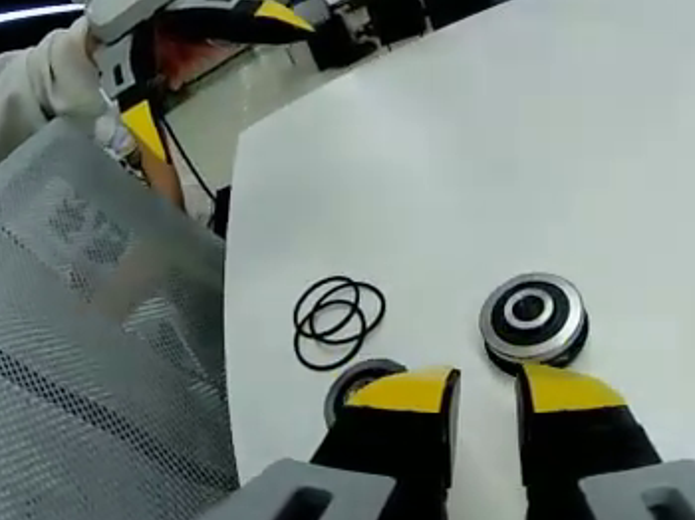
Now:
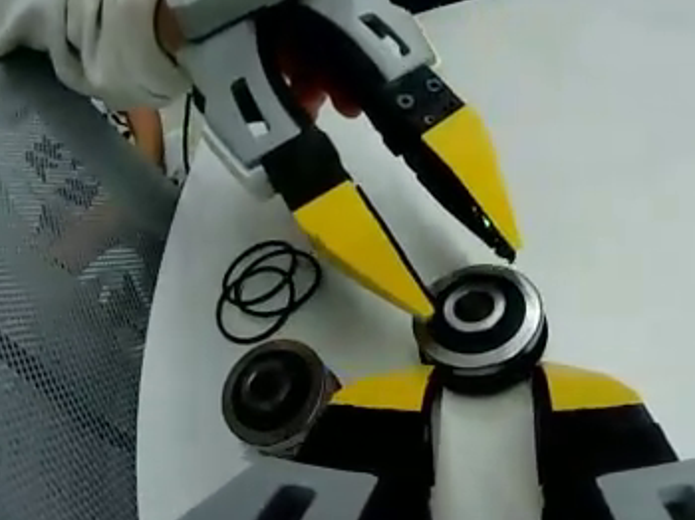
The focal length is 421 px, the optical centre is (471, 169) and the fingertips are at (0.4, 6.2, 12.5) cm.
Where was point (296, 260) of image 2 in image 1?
[359, 291]
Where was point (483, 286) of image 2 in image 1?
[534, 291]
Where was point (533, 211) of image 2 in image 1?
[557, 222]
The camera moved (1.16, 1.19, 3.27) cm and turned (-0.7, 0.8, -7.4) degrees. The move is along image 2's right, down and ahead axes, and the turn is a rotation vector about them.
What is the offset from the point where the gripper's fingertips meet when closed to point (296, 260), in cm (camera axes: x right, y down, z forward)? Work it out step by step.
Same point in image 1: (359, 291)
Lens distortion: too large to triangulate
Estimated depth ≈ 18.9 cm
Right of the camera ≈ -8.5 cm
Down from the camera ≈ 4.5 cm
Offset = (right, down, depth) − fingertips = (-8.5, 4.5, 18.9) − (0.4, 6.2, 12.5) = (-8.9, -1.7, 6.4) cm
If I closed now, would that point be between the fingertips? no
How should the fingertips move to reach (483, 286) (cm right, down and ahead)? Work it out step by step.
Same point in image 1: (534, 291)
Lens distortion: small
Without the rotation = (534, 291) rotated by (0.7, -0.8, 7.4) degrees = (512, 292)
Parallax in x = 512 − 483 = 29 px
Pixels from centre = 512 − 471 = 41 px
Depth = (focal length × move right − pixels from centre × move ahead) ÷ parallax = (421 × 1.16 − 41 × 3.27) ÷ 29 = (488.36 − 134.07) ÷ 29 = 354.29 ÷ 29 = 12.2 cm
Right of the camera = (x − centre x) × depth ÷ focal length = (483 − 471) × 12.2 ÷ 421 = 0.3 cm
Down from the camera = (y − centre y) × depth ÷ focal length = (286 − 169) × 12.2 ÷ 421 = 3.4 cm
Offset = (right, down, depth) − fingertips = (0.3, 3.4, 12.2) − (0.4, 6.2, 12.5) = (-0.1, -2.8, -0.3) cm
If I closed now, would that point be between the fingertips? no
